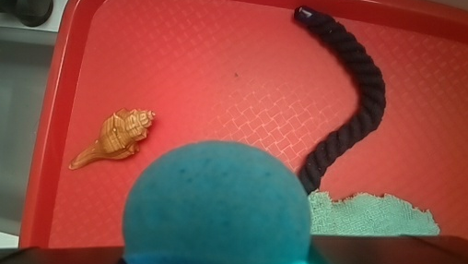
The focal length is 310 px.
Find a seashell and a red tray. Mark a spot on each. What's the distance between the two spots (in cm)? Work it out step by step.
Seashell: at (123, 128), depth ≈ 22.1 cm
Red tray: at (197, 44), depth ≈ 24.4 cm
Gap across the image ≈ 8.8 cm
Depth gap = 24.4 − 22.1 = 2.3 cm
Total distance = √(gap across the image² + depth gap²) = √(8.8² + 2.3²) = 9.1 cm
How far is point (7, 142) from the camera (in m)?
0.272
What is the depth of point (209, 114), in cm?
24.2
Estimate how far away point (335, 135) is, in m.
0.223
